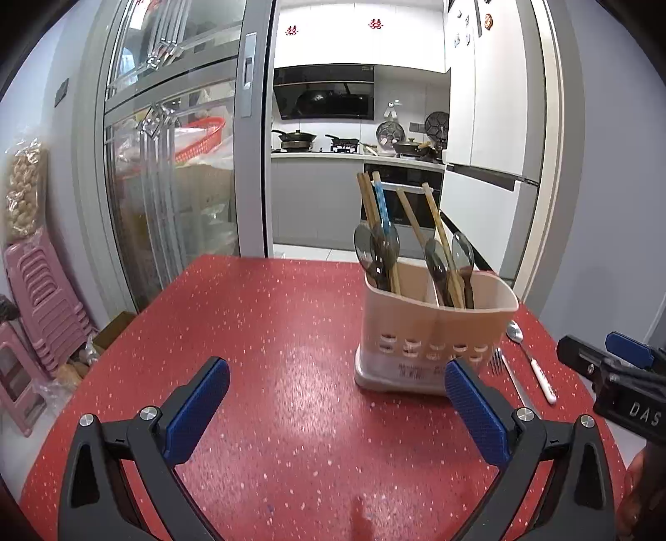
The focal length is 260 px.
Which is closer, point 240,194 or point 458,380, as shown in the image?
point 458,380

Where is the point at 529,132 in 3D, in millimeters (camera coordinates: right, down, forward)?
(470, -369, 405)

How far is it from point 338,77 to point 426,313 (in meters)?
2.213

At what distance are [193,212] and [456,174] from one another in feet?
3.614

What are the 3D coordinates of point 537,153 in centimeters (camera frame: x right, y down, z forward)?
(49.6, -32.2, 42.2)

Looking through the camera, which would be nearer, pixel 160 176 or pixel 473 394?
pixel 473 394

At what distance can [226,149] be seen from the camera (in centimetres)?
60.8

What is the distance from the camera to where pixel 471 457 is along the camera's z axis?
19.0 cm

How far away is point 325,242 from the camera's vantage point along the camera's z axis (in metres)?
2.088

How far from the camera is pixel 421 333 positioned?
0.733ft

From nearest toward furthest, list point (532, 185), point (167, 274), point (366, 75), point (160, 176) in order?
point (532, 185), point (160, 176), point (167, 274), point (366, 75)

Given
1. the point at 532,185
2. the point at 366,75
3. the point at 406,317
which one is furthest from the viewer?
the point at 366,75

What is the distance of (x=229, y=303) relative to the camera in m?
0.418

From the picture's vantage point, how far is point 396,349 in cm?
24.2

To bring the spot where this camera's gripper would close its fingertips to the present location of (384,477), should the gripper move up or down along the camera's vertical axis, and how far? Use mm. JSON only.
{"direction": "down", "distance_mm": 140}

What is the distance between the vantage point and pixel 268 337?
352 mm

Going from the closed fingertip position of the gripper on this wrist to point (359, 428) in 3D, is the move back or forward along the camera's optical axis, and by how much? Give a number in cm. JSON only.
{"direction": "forward", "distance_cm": 10.2}

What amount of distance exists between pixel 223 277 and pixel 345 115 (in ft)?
6.983

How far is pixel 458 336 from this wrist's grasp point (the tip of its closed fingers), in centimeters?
14.4

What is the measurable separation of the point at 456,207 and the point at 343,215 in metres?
1.058

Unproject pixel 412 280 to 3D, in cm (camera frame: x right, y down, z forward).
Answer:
(8.6, -0.5, 27.9)

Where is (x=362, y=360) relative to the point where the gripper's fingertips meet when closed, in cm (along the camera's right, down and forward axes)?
(3.0, 4.9, 14.3)

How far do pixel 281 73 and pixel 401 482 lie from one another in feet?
8.196

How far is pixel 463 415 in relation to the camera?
85 mm

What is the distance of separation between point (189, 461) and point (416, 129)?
2.507m

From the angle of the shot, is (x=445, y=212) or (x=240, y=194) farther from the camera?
(x=445, y=212)

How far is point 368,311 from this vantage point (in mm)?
236
